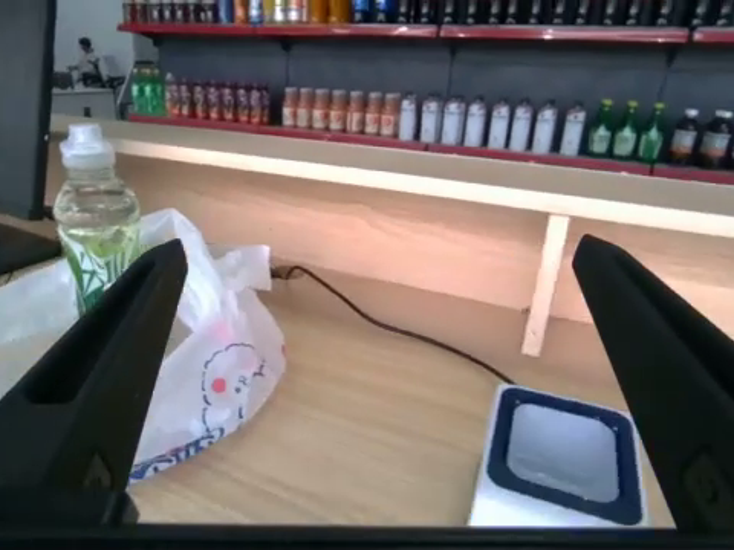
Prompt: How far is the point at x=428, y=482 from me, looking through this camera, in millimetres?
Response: 367 millimetres

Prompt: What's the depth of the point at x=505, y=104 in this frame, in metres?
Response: 1.870 metres

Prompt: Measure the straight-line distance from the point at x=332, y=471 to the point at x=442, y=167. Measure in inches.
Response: 14.3 inches

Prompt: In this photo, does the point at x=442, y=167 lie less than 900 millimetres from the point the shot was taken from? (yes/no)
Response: Yes

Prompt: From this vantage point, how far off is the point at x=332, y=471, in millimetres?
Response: 372 millimetres

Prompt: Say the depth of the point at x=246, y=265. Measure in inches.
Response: 19.7 inches

